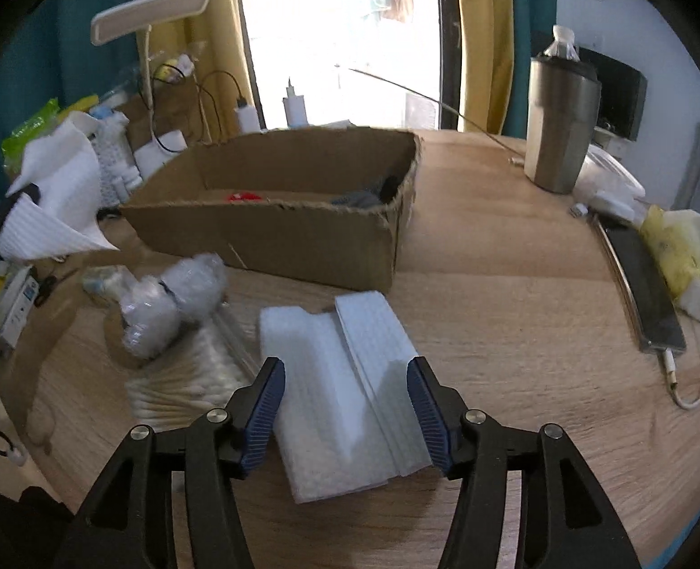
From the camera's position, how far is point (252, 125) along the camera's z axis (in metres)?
0.33

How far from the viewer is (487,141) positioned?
373mm

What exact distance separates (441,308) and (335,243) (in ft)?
0.26

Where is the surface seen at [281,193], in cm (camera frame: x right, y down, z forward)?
(-7.2, -9.6, 27.8)

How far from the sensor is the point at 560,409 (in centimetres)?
11.1

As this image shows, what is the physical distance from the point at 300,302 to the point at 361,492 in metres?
0.12

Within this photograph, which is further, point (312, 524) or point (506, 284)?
point (506, 284)

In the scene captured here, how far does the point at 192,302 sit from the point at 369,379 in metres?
0.10

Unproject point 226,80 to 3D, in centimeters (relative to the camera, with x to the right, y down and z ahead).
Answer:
(-25.6, -42.9, 42.2)

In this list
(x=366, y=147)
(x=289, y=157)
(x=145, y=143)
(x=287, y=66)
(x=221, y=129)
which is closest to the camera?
(x=366, y=147)

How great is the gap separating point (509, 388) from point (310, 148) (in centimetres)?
24.9

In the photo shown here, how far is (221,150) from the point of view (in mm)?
261

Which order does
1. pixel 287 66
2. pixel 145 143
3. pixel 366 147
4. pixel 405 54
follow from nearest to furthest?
pixel 366 147 < pixel 145 143 < pixel 405 54 < pixel 287 66

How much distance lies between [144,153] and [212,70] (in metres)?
0.26

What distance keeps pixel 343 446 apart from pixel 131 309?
4.93 inches

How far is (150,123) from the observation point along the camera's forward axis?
0.31 metres

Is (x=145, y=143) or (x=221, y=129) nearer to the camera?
(x=145, y=143)

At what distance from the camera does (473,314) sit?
6.38 inches

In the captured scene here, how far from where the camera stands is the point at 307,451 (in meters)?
0.10

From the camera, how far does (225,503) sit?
4.3 cm

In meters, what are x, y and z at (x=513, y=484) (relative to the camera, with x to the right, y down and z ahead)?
(0.080, 0.097, 0.091)

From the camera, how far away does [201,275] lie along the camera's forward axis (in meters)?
0.14

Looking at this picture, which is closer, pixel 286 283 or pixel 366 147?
pixel 286 283
